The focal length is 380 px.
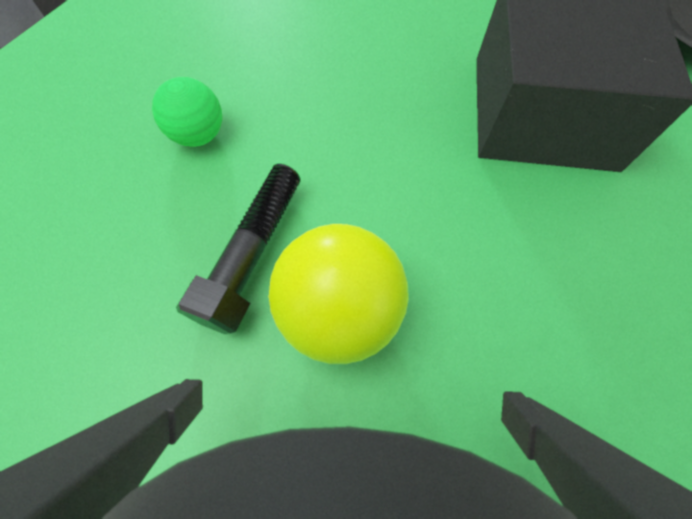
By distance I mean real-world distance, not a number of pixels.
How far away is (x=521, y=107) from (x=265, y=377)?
0.21 metres

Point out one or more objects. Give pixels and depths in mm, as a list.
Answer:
- bolt (239,257): 203 mm
- box (578,82): 204 mm
- ball (338,293): 152 mm

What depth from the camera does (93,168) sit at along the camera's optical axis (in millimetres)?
258

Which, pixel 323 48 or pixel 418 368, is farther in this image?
pixel 323 48

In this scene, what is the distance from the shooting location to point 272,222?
0.22 metres

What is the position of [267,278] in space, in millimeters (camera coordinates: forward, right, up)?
(224, -46, -11)

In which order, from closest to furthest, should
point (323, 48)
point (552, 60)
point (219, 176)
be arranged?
point (552, 60) < point (219, 176) < point (323, 48)

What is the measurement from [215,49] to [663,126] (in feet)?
1.04

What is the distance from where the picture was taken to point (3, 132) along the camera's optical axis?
0.27 m

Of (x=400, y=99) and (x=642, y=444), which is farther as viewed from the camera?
(x=400, y=99)

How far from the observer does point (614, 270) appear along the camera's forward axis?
226 mm

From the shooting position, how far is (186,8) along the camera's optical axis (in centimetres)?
33.2

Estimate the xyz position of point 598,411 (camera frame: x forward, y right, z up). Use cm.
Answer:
(19.3, 12.8, -7.7)

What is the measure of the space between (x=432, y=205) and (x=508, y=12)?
12.4 cm

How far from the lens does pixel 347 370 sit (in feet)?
0.66

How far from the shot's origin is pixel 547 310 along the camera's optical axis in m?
0.21

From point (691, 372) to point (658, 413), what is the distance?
0.104ft

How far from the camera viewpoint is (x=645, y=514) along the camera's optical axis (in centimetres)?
7.4
